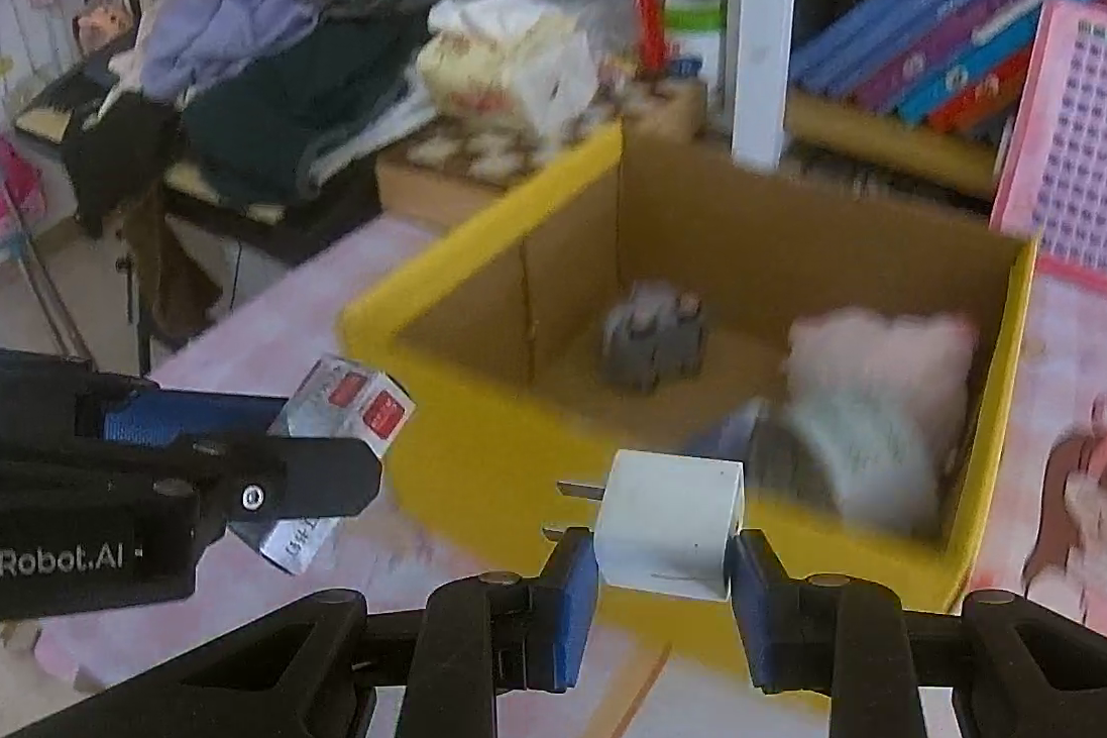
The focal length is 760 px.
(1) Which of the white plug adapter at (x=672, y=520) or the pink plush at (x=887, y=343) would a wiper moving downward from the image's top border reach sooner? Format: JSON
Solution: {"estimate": "the pink plush"}
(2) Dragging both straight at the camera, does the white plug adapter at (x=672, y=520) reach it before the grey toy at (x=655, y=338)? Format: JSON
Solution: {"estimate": "yes"}
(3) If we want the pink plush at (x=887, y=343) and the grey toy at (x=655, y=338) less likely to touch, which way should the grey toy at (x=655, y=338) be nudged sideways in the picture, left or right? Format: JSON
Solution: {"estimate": "left"}
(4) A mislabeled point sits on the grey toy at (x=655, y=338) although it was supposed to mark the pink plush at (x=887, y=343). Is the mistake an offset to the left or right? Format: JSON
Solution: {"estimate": "left"}
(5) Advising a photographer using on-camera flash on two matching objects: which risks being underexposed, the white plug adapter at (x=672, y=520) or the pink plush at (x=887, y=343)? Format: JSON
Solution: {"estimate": "the pink plush"}
